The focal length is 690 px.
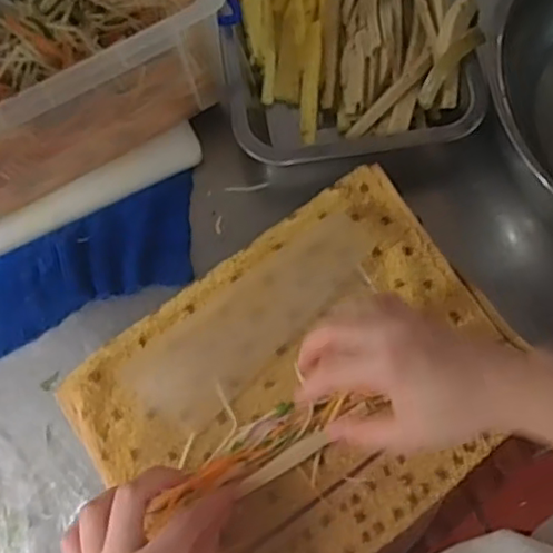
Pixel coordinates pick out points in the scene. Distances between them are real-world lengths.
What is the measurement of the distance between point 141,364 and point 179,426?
0.051m

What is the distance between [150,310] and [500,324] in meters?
0.255

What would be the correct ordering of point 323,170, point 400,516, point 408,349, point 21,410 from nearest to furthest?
point 408,349
point 400,516
point 21,410
point 323,170

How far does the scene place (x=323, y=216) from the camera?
1.713 feet

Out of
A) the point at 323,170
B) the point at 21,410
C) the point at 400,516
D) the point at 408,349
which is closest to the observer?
the point at 408,349

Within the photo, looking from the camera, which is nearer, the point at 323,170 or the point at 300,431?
the point at 300,431

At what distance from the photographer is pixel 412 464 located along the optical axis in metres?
0.467

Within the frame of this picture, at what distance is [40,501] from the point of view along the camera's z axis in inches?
18.72

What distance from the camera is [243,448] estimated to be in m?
0.465

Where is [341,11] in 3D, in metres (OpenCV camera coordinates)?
(0.051, -0.211, 0.545)

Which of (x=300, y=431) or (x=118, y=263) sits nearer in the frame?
(x=300, y=431)

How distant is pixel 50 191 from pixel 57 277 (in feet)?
0.215

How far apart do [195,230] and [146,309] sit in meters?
0.070

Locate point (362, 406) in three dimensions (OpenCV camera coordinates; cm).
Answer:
(5.9, 8.9, 47.2)

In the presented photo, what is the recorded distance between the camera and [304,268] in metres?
0.511

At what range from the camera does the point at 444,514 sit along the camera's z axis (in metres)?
0.452

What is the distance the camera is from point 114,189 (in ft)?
1.760

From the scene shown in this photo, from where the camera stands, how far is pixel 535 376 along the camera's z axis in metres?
0.399

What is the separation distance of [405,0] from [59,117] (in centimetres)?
28.0

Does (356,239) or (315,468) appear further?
(356,239)

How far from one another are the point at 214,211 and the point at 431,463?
244mm

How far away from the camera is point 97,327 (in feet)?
1.690

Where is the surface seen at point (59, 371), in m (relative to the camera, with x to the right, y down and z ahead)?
(-0.155, 0.068, 0.509)
